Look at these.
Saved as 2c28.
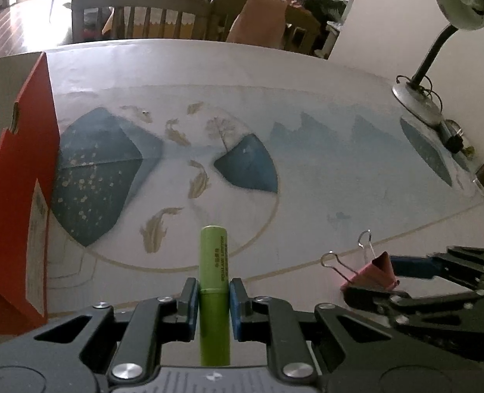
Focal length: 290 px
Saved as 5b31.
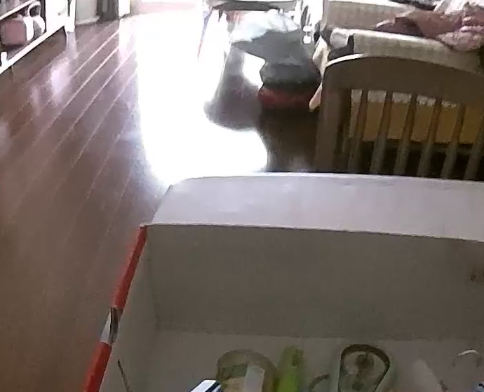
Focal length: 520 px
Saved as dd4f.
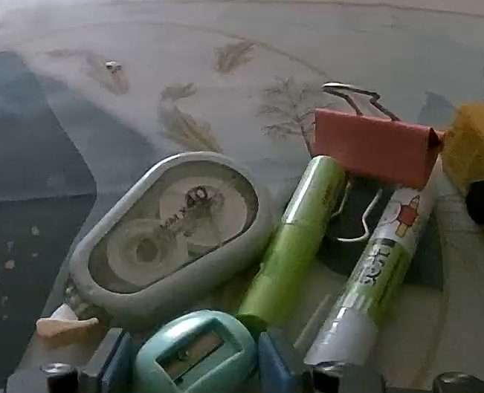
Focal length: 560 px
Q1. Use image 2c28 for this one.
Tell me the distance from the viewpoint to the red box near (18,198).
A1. 14.2 cm

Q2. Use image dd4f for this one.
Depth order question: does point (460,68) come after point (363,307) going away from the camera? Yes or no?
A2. yes

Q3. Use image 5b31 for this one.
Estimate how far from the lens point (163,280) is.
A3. 40.6 cm

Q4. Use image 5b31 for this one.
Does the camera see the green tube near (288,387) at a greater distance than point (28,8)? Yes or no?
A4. no

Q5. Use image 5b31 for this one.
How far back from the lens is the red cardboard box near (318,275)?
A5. 39.6 cm

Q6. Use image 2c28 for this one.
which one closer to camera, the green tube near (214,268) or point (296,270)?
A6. the green tube near (214,268)

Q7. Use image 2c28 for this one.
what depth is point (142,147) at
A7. 29.4 cm

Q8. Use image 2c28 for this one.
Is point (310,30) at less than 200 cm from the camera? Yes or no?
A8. yes

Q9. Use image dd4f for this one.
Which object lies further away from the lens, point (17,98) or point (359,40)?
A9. point (359,40)

